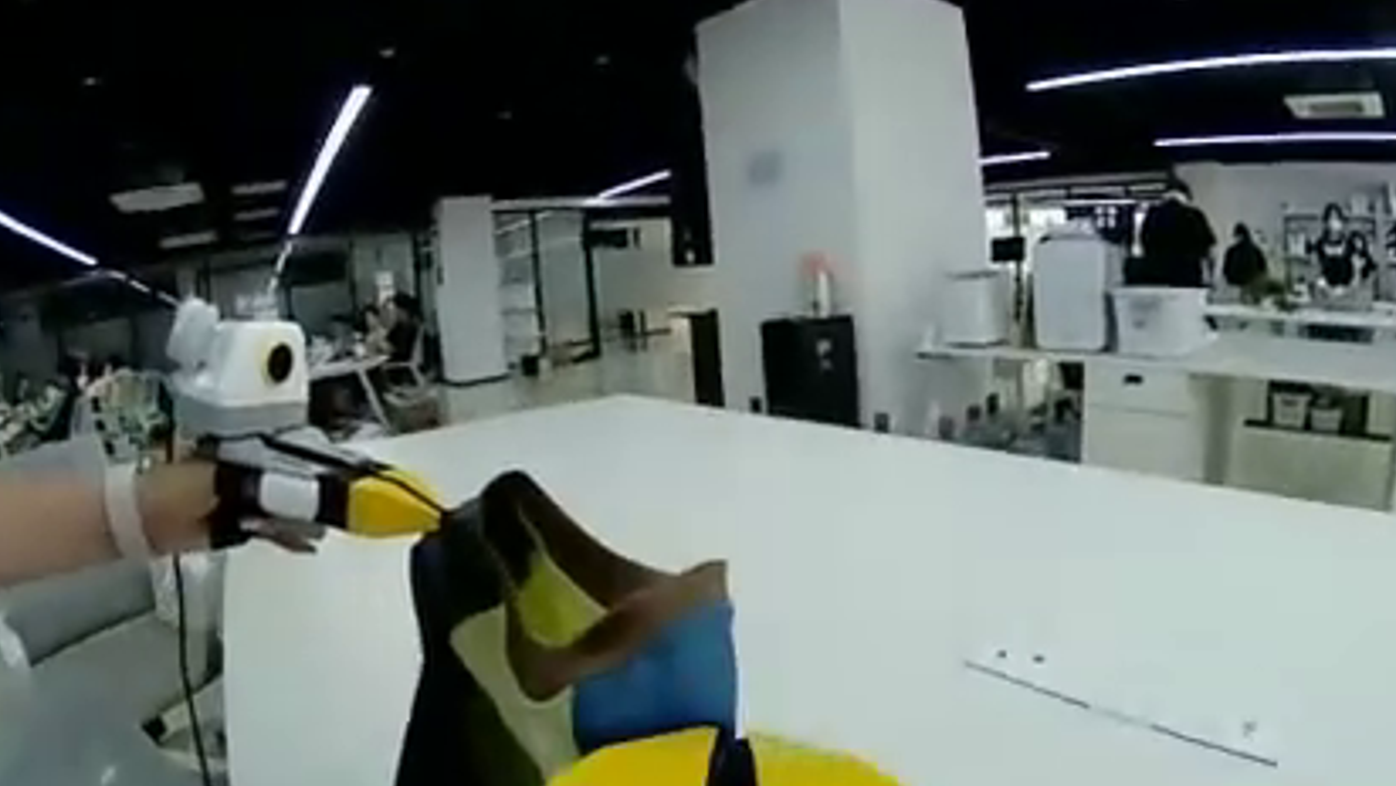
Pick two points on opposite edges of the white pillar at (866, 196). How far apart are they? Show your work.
True size ≈ 133.0 cm
Endpoints: (713, 206), (981, 189)
Apparent size = √((981 - 713)² + (206 - 189)²) = 269 px
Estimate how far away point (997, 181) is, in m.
5.703
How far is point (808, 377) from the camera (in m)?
2.890
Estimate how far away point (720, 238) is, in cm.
354.2
